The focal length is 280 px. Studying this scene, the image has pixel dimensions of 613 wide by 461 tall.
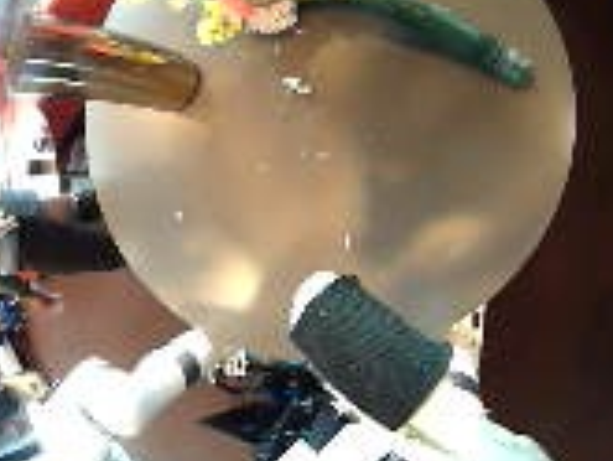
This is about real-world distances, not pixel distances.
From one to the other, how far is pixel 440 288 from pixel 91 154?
795 millimetres

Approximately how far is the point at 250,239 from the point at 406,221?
0.232 meters

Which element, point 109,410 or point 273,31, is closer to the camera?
point 109,410

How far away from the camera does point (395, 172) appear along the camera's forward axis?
1.211 ft

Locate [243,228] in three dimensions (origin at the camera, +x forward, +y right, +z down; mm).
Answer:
(445, -100, -4)

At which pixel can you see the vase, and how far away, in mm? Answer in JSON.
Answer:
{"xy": [113, 65], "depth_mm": 294}

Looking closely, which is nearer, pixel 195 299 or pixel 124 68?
pixel 124 68

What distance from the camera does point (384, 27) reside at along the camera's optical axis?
35.2cm

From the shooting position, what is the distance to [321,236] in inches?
15.97

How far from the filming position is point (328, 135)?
15.45 inches

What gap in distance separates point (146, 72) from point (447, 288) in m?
0.514

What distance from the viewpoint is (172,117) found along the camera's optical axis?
1.558 feet

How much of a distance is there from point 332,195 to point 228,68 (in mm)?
278

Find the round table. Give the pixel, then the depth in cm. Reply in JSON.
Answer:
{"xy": [354, 180], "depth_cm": 38.7}

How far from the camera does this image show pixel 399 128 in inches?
14.29

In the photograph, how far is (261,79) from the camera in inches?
16.35

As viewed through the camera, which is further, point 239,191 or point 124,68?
point 239,191

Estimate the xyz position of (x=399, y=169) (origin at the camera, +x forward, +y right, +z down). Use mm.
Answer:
(367, 122, -80)

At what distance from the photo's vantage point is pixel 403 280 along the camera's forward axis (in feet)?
1.225
